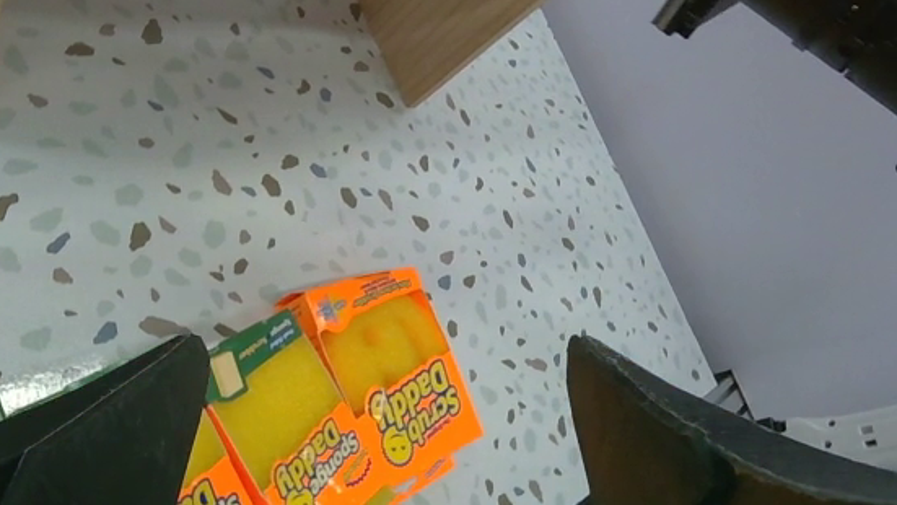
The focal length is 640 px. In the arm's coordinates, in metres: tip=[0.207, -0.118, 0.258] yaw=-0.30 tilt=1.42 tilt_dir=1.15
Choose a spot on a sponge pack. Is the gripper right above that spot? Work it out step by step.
Sponge pack: pixel (295, 439)
Going straight down, the gripper lands at: (83, 488)
Offset right in the picture ≈ 0.082 m
Offset up in the picture ≈ 0.024 m
Picture right, in the arm's axes = (cos(yaw), sin(yaw)) = (cos(-0.30), sin(-0.30)) = (0.955, -0.296)
Picture up, in the arm's axes = (-sin(yaw), cos(yaw)) = (0.296, 0.955)
Move = offset right × picture right + offset up × picture up = 0.082 × (0.955, -0.296) + 0.024 × (0.296, 0.955) = (0.085, -0.001) m
New position = tip + move = (0.207, -0.118) + (0.085, -0.001) = (0.292, -0.119) m
Distance to move = √(0.085² + (-0.001)²) = 0.085 m
Lined up (within 0.02 m)? 0.085 ≥ 0.02, so no
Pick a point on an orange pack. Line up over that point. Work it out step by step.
Orange pack: pixel (373, 328)
Going straight down, the gripper lands at: (83, 488)
Offset right in the picture ≈ 0.151 m
Offset up in the picture ≈ 0.114 m
Picture right, in the arm's axes = (cos(yaw), sin(yaw)) = (cos(-0.30), sin(-0.30)) = (0.955, -0.296)
Picture up, in the arm's axes = (-sin(yaw), cos(yaw)) = (0.296, 0.955)
Move = offset right × picture right + offset up × picture up = 0.151 × (0.955, -0.296) + 0.114 × (0.296, 0.955) = (0.178, 0.064) m
New position = tip + move = (0.207, -0.118) + (0.178, 0.064) = (0.385, -0.054) m
Distance to move = √(0.178² + 0.064²) = 0.189 m
Lined up already (within 0.02 m)? 0.189 ≥ 0.02, so no
